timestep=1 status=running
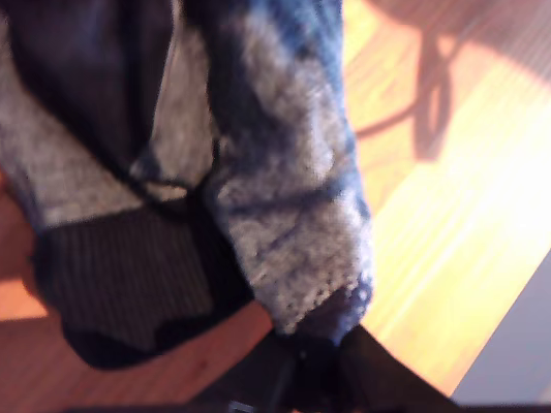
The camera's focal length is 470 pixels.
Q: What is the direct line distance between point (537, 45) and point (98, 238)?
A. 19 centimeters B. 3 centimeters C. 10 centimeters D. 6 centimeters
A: A
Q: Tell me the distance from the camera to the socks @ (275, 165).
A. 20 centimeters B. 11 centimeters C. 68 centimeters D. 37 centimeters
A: B
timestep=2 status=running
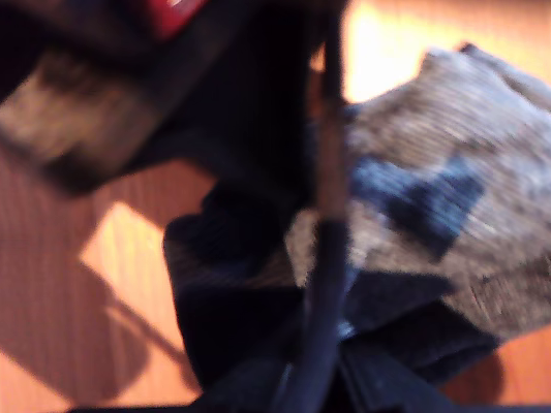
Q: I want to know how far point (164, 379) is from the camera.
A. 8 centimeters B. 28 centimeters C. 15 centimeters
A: C
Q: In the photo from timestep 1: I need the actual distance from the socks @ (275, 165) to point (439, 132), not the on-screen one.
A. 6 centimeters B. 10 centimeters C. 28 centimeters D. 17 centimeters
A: B
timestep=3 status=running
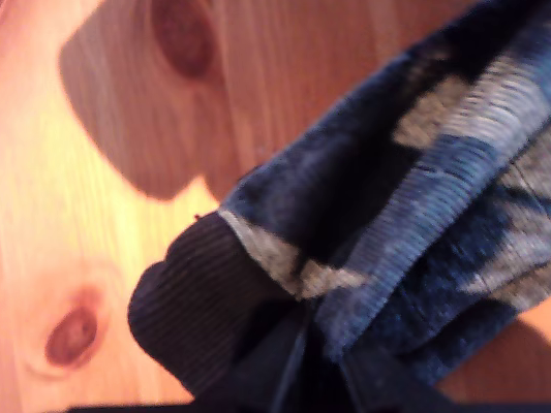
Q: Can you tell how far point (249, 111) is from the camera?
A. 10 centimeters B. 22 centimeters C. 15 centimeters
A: C
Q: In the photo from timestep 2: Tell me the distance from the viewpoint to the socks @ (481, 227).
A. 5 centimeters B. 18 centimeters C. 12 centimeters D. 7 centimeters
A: C
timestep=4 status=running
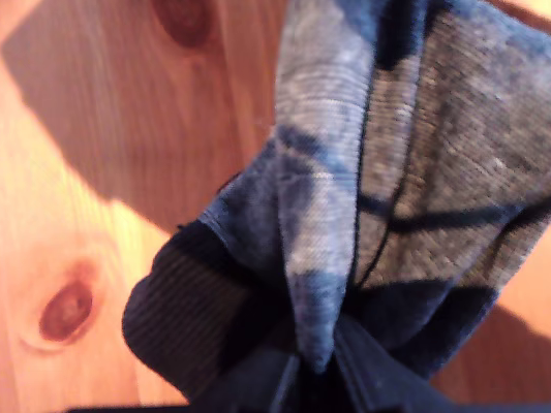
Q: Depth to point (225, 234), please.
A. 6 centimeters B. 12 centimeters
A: B
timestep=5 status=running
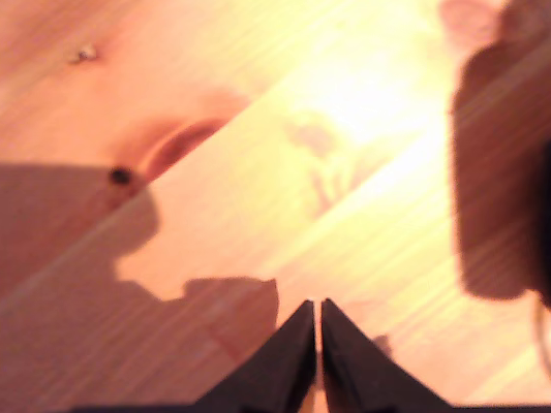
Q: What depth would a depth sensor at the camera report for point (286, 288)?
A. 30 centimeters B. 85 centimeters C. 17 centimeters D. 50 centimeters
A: C
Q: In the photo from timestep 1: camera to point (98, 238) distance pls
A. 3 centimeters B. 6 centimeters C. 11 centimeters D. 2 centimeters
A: C
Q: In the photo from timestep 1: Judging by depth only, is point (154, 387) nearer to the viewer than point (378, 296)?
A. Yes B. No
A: A
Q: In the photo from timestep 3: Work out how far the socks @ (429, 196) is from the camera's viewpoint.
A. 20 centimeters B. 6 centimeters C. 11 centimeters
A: C
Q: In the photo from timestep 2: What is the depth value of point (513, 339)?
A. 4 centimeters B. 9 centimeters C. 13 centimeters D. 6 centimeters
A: C
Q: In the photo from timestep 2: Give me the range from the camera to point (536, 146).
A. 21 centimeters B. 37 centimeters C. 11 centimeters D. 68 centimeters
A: C
